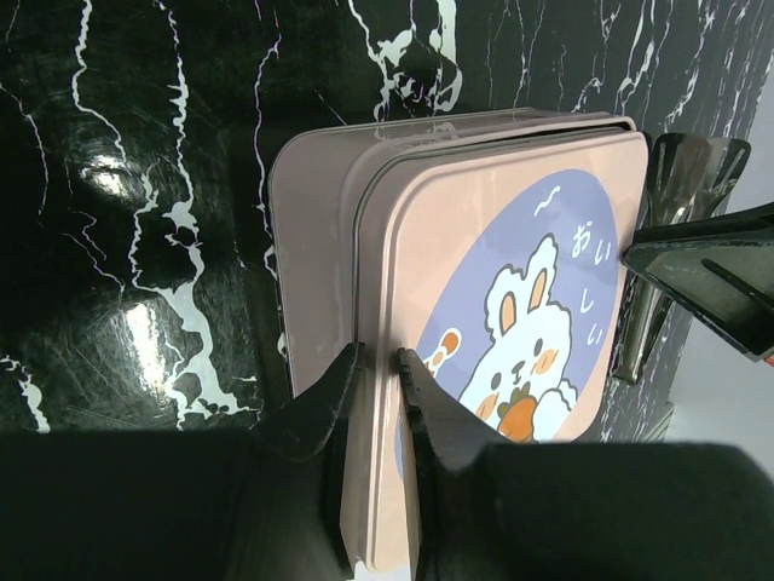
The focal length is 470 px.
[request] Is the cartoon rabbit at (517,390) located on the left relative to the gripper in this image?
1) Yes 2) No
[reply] 2) No
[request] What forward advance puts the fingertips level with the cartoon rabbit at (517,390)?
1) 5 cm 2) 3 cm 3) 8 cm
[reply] 2) 3 cm
